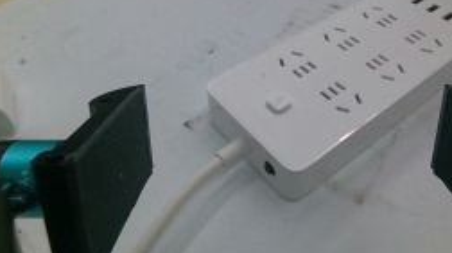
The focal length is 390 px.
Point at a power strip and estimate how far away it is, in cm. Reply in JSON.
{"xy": [314, 99], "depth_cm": 23.4}
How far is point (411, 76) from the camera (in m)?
0.248
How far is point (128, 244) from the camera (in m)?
0.202
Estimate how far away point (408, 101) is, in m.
0.247
